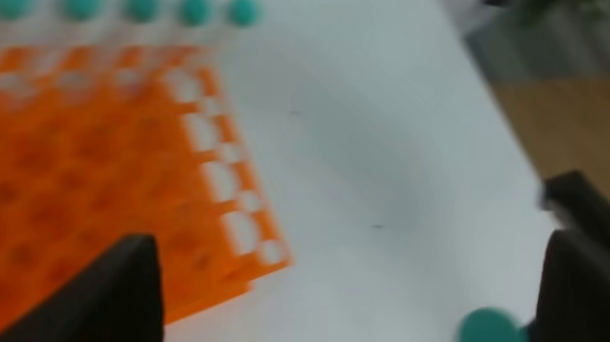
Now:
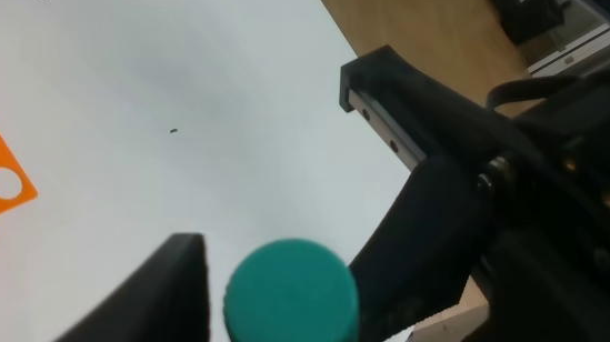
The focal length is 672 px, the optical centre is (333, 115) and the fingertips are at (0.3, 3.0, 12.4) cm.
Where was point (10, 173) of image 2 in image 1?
[278, 244]
